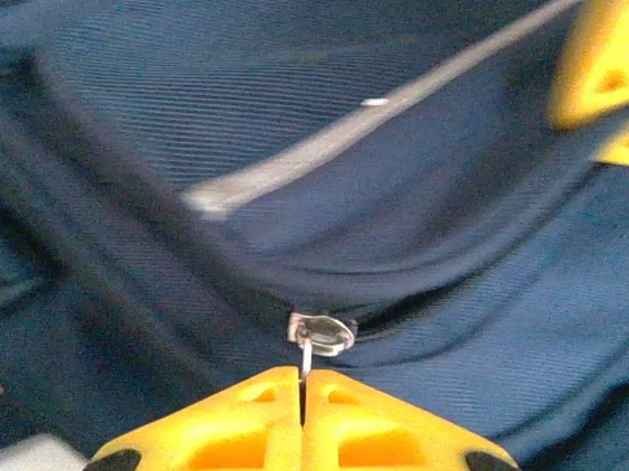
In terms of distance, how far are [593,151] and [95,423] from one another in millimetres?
173

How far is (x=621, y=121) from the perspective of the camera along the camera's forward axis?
0.117 m

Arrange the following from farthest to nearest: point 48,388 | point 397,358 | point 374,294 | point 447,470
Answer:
point 48,388, point 397,358, point 374,294, point 447,470

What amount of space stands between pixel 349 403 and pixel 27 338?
15.6 cm

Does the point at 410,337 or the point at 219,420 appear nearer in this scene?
the point at 219,420

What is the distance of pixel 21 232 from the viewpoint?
19.3 cm

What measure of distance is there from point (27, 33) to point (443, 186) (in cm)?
16.1

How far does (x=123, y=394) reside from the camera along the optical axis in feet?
0.585

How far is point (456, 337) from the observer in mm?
135

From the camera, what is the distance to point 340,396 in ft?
0.273

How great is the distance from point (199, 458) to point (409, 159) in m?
0.087

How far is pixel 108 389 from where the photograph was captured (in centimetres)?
17.9

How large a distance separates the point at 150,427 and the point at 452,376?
0.288ft

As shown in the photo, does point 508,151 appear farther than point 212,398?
Yes

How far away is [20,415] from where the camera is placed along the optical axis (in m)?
0.190

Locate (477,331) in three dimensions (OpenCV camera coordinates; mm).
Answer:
(42, 25, 138)

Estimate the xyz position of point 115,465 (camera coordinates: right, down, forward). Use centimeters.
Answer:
(-2.4, 2.8, 6.2)

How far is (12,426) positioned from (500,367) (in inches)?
6.83

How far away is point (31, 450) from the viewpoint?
0.195 m

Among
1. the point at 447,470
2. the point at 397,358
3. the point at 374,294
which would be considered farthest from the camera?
the point at 397,358

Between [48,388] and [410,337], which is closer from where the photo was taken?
[410,337]

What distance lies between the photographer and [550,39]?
150 millimetres

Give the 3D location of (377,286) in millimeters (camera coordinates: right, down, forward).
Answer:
(12, 10, 105)
